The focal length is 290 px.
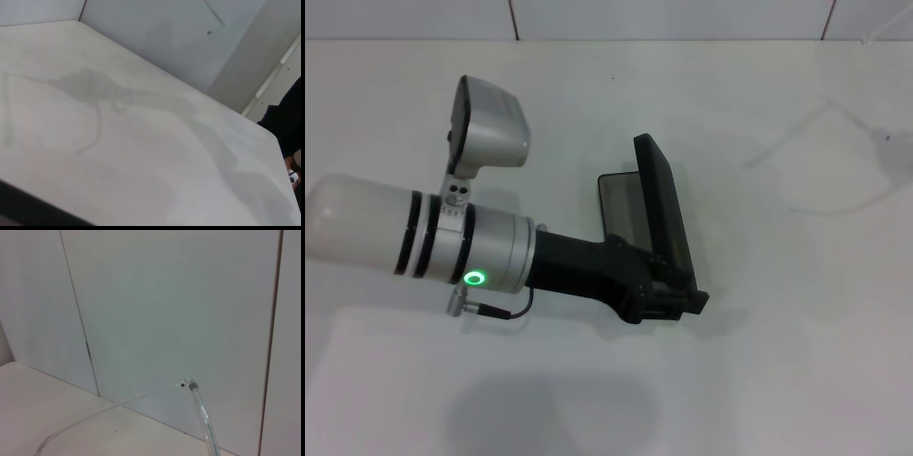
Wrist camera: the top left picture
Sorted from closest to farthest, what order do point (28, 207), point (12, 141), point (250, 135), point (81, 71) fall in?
point (28, 207), point (12, 141), point (81, 71), point (250, 135)

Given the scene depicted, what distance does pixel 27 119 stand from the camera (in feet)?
1.14

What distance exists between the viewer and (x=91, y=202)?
288mm

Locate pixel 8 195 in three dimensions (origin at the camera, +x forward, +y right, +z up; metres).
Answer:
(0.252, -0.121, -0.071)

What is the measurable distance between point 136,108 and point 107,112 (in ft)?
0.23

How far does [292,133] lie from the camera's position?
0.97 m

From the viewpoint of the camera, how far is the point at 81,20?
2.518 ft

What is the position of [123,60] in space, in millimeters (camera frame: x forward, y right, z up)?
(672, -57, 127)

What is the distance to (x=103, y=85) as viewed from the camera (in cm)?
51.7

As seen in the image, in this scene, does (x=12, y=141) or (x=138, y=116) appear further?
(x=138, y=116)

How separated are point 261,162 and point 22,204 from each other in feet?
1.46

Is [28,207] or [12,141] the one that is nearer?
[28,207]

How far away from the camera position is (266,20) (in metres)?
1.54

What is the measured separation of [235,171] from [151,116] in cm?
16.8

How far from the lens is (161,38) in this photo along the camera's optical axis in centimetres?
74.1

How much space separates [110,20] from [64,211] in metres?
0.59

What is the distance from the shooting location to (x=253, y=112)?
5.967ft

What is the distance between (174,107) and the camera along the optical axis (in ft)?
1.91

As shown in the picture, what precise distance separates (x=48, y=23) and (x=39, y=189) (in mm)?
469

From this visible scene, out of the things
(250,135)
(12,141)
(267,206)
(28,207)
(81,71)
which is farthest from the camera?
(250,135)

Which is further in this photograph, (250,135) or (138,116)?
(250,135)

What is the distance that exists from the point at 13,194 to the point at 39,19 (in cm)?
45.9

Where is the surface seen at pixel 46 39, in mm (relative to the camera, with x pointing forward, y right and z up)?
(568, -198, 148)
